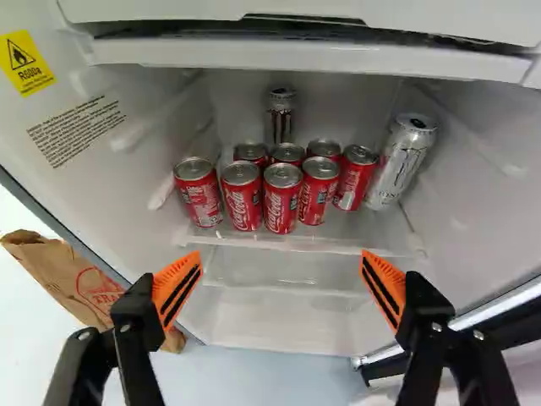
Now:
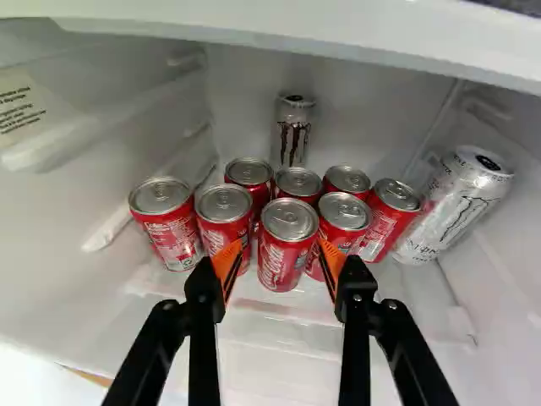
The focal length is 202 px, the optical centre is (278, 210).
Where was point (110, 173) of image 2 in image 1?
[159, 156]
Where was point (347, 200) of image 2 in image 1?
[323, 161]
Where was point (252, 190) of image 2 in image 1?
[256, 163]
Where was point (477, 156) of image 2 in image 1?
[411, 119]
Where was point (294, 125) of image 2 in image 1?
[281, 112]
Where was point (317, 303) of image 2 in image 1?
[310, 239]
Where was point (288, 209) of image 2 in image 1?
[281, 169]
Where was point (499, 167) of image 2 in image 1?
[424, 125]
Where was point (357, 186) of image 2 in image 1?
[331, 152]
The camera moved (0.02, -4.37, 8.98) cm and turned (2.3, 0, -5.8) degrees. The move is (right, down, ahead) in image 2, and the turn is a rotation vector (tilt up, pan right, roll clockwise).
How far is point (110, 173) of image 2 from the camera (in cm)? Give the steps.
Match in image 1: (159, 156)
Lens distortion: small
With the camera's turn undone = (159, 156) rotated by (-2.3, 0, 5.8) degrees = (166, 153)
Disparity in x = 166 − 110 = 56 px
Pixels from centre = 166 − 278 = -112 px
Depth = (focal length × move right − pixels from centre × move ahead) / disparity = (202 × 0.02 − (-112) × 8.98) / 56 = (4.04 − (-1005.76)) / 56 = 1009.8 / 56 = 18.0 cm
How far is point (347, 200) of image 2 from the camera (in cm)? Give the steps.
Match in image 1: (323, 161)
Lens distortion: small
With the camera's turn undone = (323, 161) rotated by (-2.3, 0, 5.8) degrees = (327, 174)
Disparity in y = 174 − 200 = -26 px
Pixels from centre = 174 − 210 = -36 px
Depth = (focal length × move down − pixels from centre × move ahead) / disparity = (202 × (-4.37) − (-36) × 8.98) / (-26) = (-882.74 − (-323.28)) / (-26) = -559.46 / (-26) = 21.5 cm
